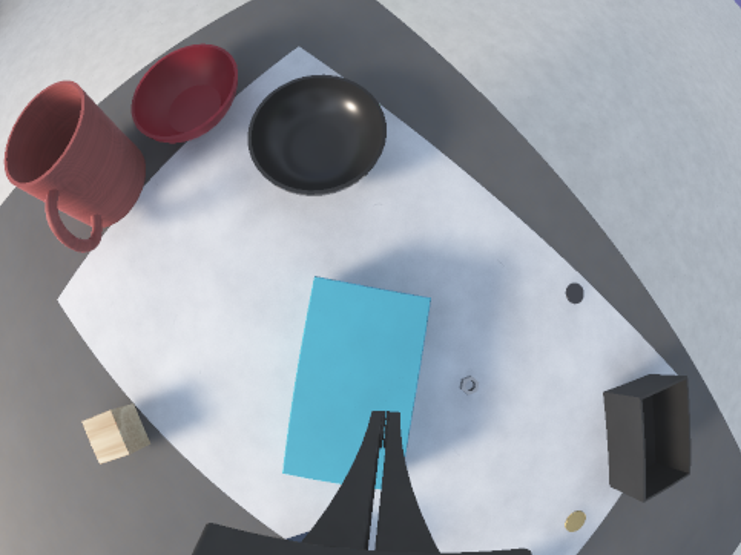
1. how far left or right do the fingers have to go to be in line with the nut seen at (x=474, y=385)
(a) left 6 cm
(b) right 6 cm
(b)
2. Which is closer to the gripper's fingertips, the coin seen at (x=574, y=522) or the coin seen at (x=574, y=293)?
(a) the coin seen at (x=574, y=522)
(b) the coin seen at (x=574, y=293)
(b)
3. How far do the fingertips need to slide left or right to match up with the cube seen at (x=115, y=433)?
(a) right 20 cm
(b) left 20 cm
(b)
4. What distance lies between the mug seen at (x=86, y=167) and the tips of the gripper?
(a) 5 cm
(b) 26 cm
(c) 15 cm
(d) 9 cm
(b)
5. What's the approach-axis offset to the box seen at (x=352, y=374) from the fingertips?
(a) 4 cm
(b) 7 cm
(b)
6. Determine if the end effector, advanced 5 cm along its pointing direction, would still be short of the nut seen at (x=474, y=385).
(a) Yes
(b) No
(a)
